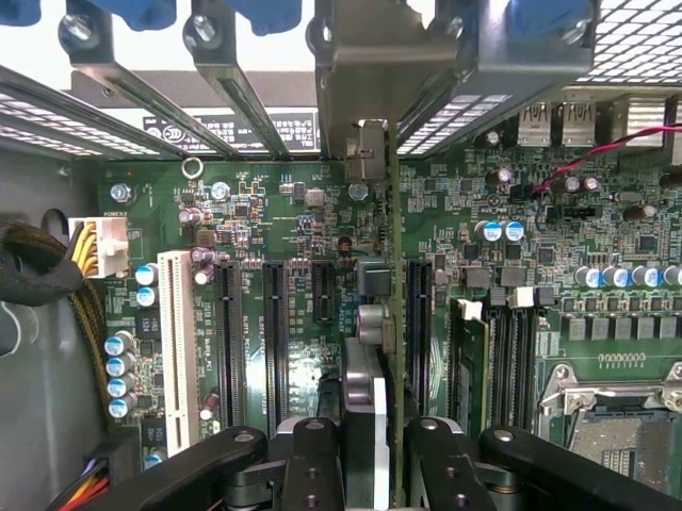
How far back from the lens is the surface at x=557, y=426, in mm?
191 mm

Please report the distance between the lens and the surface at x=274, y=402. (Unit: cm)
18.6 cm

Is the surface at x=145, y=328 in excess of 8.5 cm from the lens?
yes

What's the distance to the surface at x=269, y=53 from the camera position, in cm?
7.2 cm

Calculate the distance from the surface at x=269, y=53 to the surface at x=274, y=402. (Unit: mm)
152 mm

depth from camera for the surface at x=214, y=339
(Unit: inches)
7.2 in

